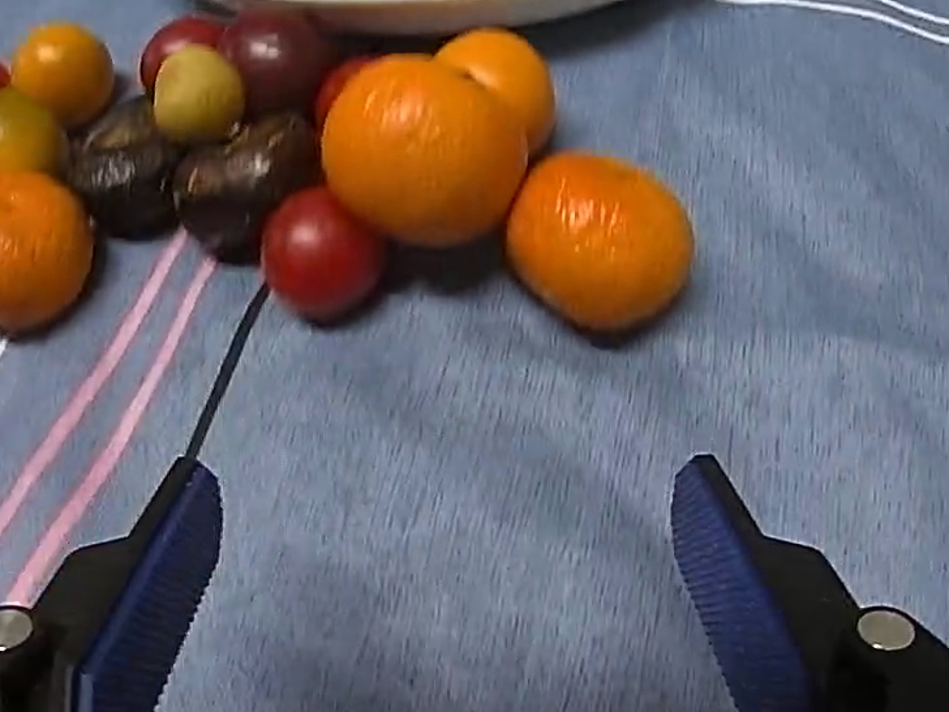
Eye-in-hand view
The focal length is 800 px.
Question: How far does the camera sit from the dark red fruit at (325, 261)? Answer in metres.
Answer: 0.177 m.

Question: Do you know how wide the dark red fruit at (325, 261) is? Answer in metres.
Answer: 0.030 m.

